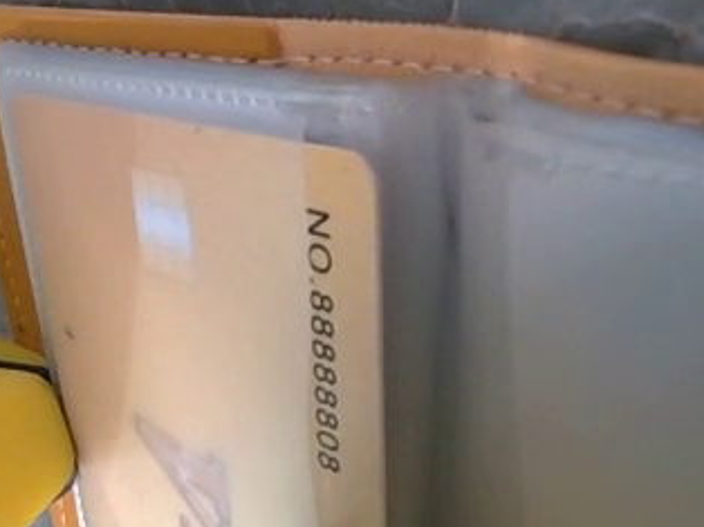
**Question:** Which is nearer in depth, the spot at x=290, y=371 or the spot at x=41, y=386?
**Answer:** spot at x=290, y=371

**Question:** Camera distance of the spot at x=375, y=276 in cm? Digits only.
**Answer:** 7.1

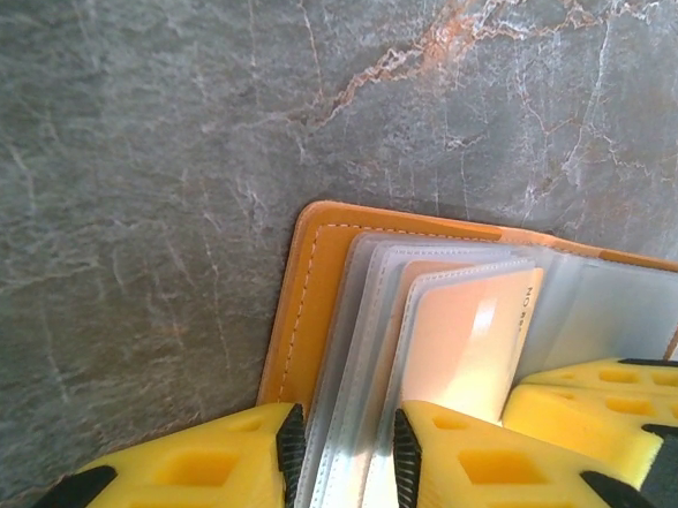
**Question:** Which is nearer in depth, the spot at x=489, y=389 or the spot at x=190, y=301?
**Answer:** spot at x=190, y=301

**Question:** Camera distance of the spot at x=334, y=383 in cm? Digits only.
**Answer:** 9.1

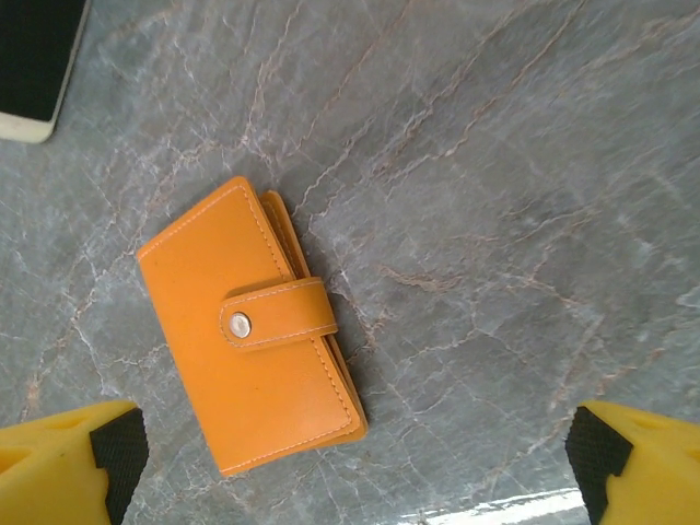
**Question:** Which is nearer in depth, the spot at x=558, y=509 or the spot at x=149, y=417?
**Answer:** spot at x=558, y=509

**Question:** Camera distance of the spot at x=391, y=178 in cm? Digits only.
**Answer:** 15.8

